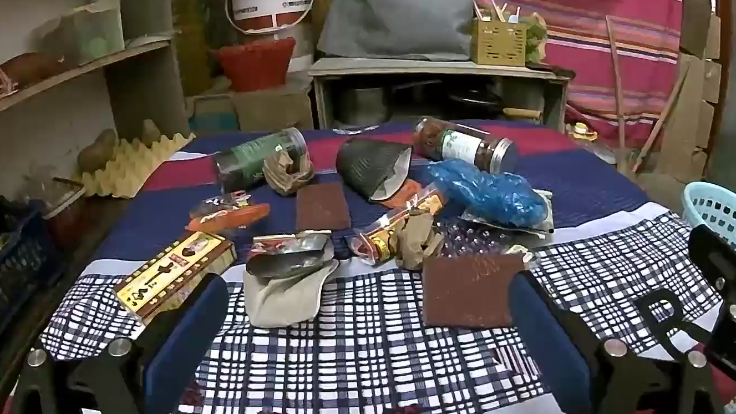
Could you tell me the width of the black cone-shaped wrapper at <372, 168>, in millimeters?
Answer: 88 mm
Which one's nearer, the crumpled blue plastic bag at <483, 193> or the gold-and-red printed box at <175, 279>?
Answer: the gold-and-red printed box
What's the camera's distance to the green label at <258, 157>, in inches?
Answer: 17.0 in
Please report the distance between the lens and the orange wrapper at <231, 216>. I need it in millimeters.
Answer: 312 mm
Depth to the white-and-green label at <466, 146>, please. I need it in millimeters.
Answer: 429 mm
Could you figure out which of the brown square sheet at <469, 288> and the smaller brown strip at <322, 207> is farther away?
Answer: the smaller brown strip
